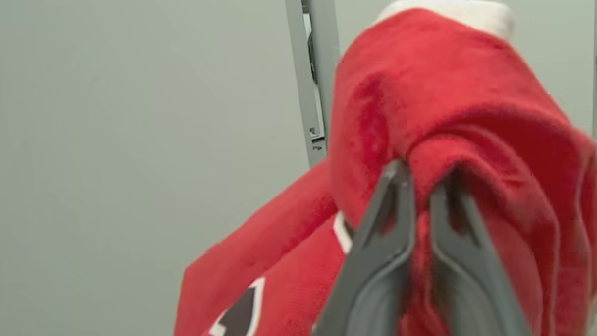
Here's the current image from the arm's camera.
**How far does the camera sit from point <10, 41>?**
It's roughly 52 centimeters from the lens.

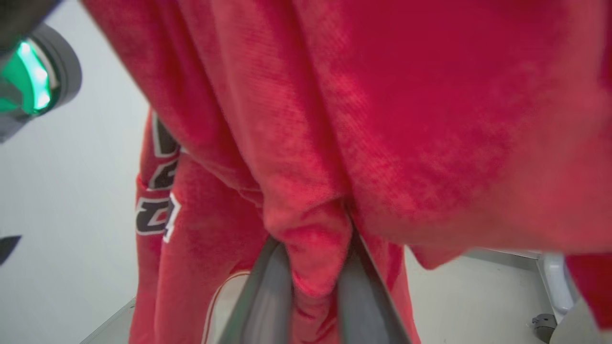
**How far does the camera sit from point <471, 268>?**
It's roughly 62 centimeters from the lens.

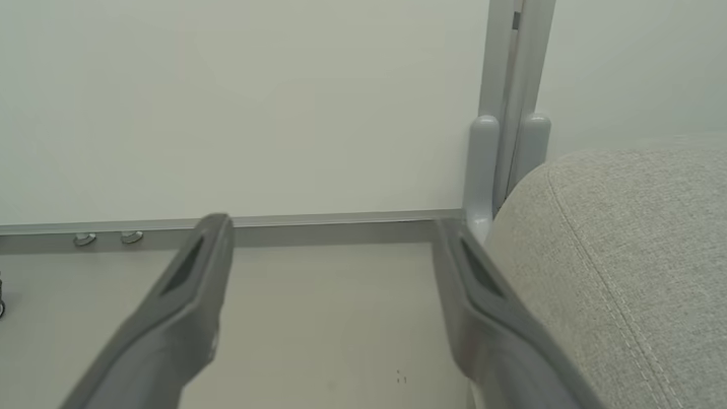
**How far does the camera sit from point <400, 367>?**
It's roughly 62 centimeters from the lens.

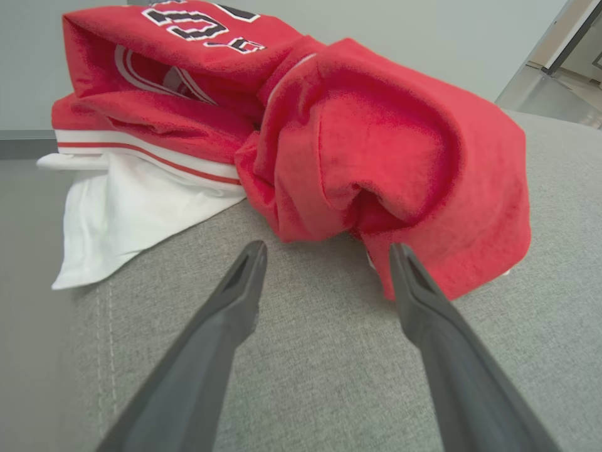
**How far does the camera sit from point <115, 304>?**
It's roughly 15 centimeters from the lens.

